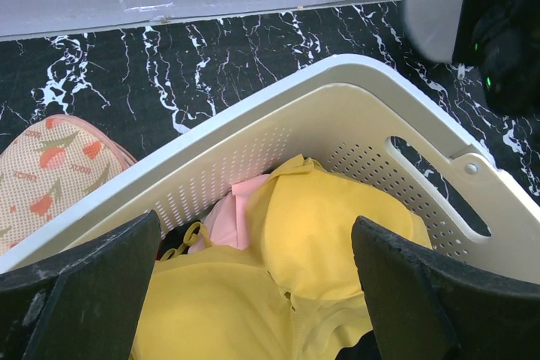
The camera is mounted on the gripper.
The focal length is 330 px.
Measured sideways from the fingers, the position of the cream perforated plastic basket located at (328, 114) is 63 mm right.
The camera sees the cream perforated plastic basket at a depth of 285 mm.
